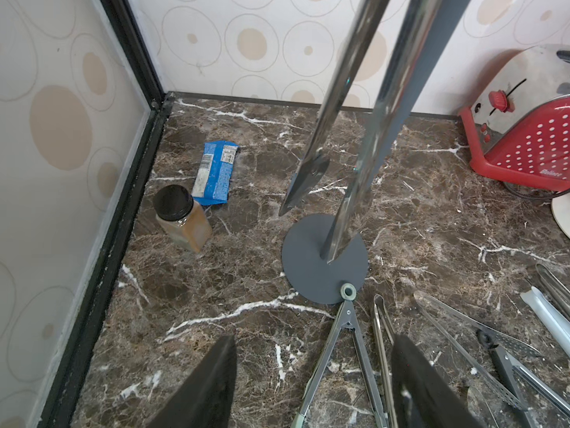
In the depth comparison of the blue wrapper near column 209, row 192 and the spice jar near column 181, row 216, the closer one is the spice jar.
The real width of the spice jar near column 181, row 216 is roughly 2.1 inches.
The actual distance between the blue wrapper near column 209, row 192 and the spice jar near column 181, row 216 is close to 4.8 inches.
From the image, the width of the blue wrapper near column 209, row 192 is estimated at 2.2 inches.
